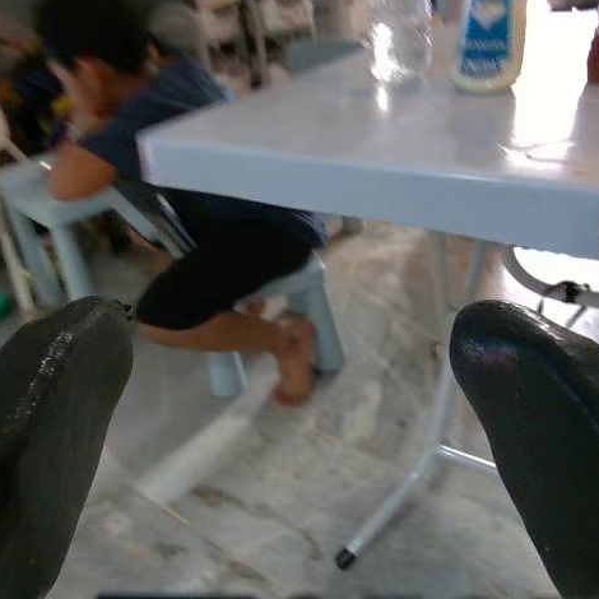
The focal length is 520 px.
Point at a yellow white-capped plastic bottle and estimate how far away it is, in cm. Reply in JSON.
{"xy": [495, 18], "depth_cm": 43.6}
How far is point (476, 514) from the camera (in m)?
0.931
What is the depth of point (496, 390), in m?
0.087
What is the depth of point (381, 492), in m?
0.991
